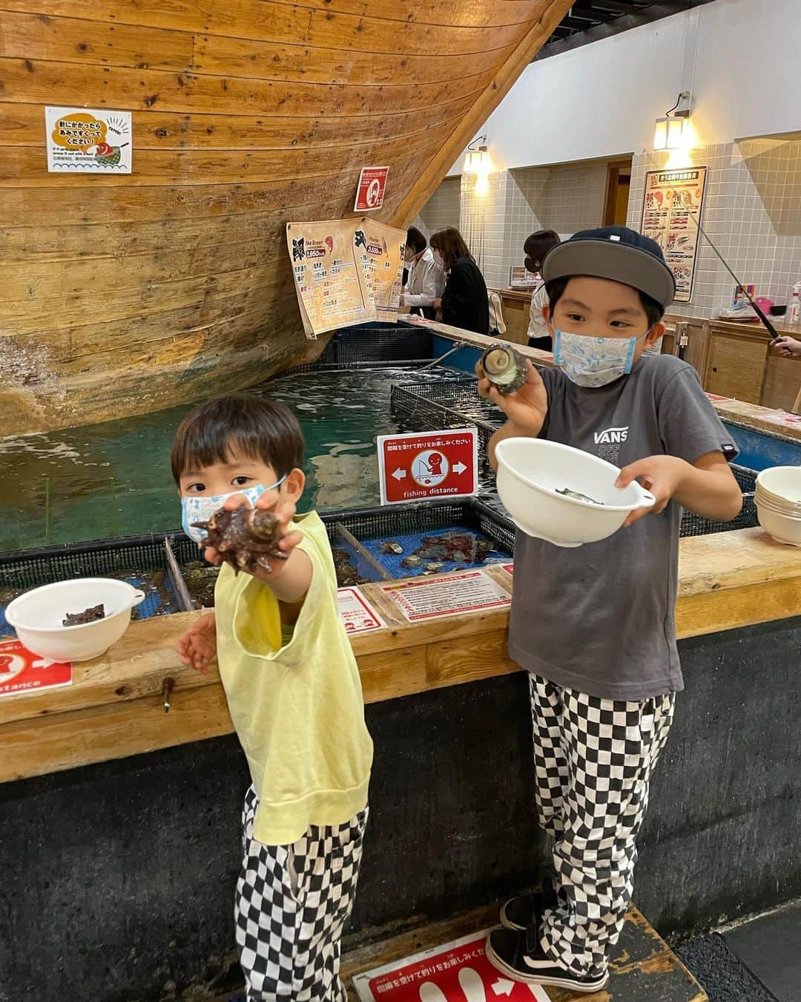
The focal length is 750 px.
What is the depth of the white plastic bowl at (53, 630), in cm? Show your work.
Opposite edges: (5, 617), (145, 596)
True span ≈ 25.1 cm
Span in pixels = √((145 − 5)² + (617 − 596)²) = 142 px
Distance = focal length × true span / span in pixels = 750 × 25.1 / 142 = 132.6 cm
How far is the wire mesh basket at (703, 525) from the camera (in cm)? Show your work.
Opposite edges: (681, 514), (756, 514)
True span ≈ 24.6 cm
Span in pixels = 756 − 681 = 75 px
Distance = focal length × true span / span in pixels = 750 × 24.6 / 75 = 246.0 cm
